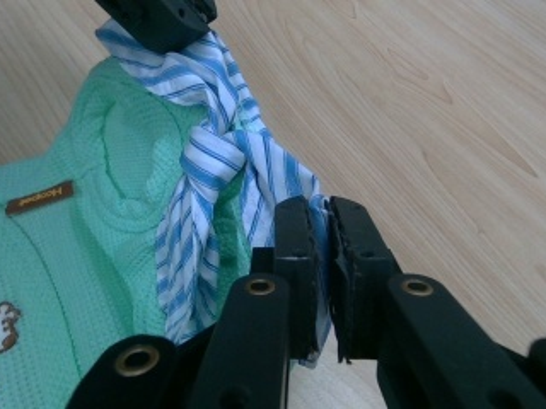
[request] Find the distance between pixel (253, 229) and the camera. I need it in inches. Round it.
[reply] Approximately 4in
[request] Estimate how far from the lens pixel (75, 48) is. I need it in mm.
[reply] Approximately 238mm
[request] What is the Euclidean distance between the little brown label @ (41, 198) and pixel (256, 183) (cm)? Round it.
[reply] Approximately 14cm
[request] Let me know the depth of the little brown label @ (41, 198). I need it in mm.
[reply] Approximately 188mm
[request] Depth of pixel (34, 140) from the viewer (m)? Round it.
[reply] Approximately 0.21m
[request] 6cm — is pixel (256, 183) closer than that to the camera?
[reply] No
